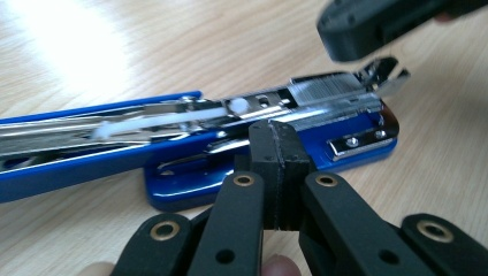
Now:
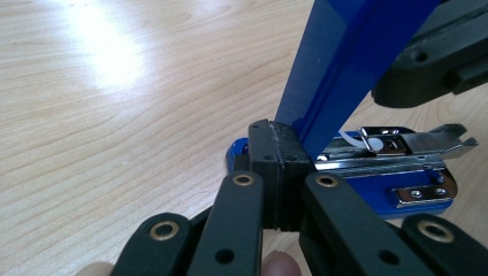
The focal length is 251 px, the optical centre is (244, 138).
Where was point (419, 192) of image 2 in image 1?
[356, 140]
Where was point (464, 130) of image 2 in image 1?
[396, 62]
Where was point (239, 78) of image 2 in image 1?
[163, 48]
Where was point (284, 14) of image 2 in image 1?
out of view
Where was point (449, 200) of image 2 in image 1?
[392, 141]
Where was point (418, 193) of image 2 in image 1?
[355, 141]
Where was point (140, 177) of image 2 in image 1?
hidden
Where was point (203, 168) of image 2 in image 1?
hidden
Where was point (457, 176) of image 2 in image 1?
[408, 117]
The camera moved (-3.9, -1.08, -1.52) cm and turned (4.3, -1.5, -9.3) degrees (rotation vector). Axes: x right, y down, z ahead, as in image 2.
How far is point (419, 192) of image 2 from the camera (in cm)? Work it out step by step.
In image 1: (356, 140)
Lens distortion: small
With the camera's turn undone = (356, 140) rotated by (-4.3, 1.5, 9.3) degrees = (361, 178)
Parallax in x = 361 - 419 = -58 px
Pixels from centre = 361 - 244 = 117 px
Depth = (focal length * move right - pixels from centre * move ahead) / parallax = (251 * (-3.9) - 117 * (-1.52)) / (-58) = (-978.9 - (-177.84)) / (-58) = -801.06 / (-58) = 13.8 cm
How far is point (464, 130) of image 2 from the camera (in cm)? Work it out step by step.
In image 1: (396, 62)
Lens distortion: small
With the camera's turn undone = (396, 62) rotated by (-4.3, 1.5, 9.3) degrees = (411, 107)
Parallax in x = 411 - 464 = -53 px
Pixels from centre = 411 - 244 = 167 px
Depth = (focal length * move right - pixels from centre * move ahead) / parallax = (251 * (-3.9) - 167 * (-1.52)) / (-53) = (-978.9 - (-253.84)) / (-53) = -725.06 / (-53) = 13.7 cm
